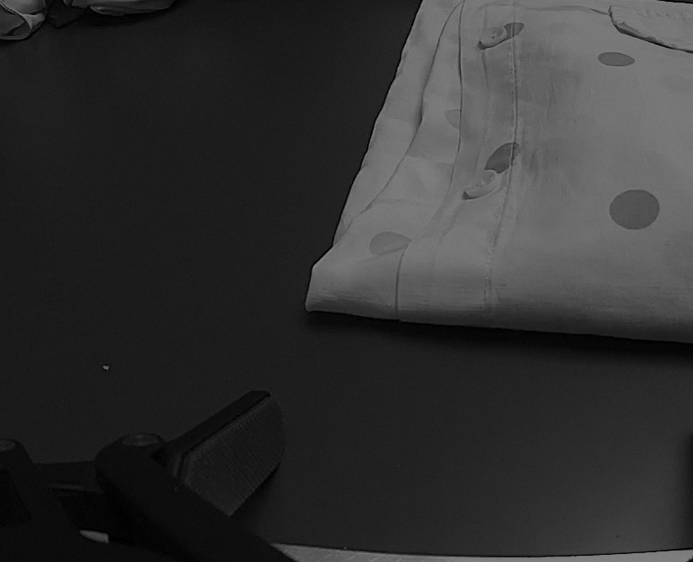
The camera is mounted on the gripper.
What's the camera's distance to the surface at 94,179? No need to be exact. 263 mm
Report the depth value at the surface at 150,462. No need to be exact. 92 mm
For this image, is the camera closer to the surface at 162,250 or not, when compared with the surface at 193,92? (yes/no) yes
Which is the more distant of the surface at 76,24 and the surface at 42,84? the surface at 76,24
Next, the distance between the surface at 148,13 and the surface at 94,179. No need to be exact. 190 mm
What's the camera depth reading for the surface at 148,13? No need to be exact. 398 mm
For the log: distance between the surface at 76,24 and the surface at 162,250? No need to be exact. 290 mm
